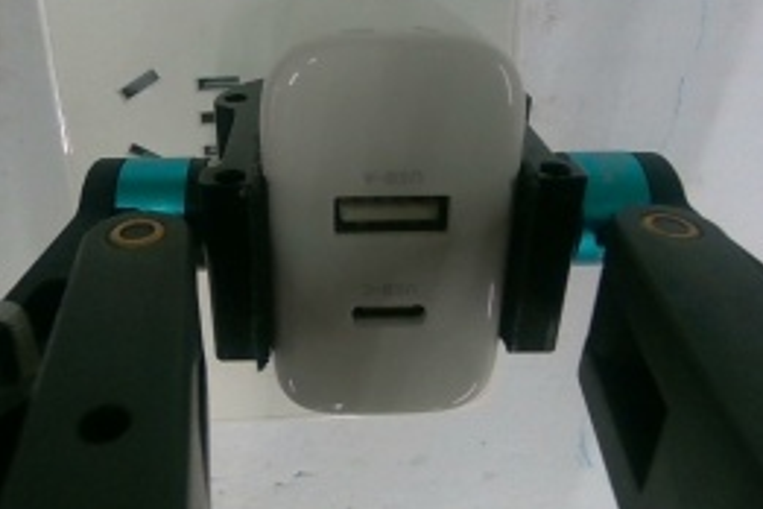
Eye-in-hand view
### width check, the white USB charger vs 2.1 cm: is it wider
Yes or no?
yes

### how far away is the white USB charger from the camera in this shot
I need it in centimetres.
8.8 cm

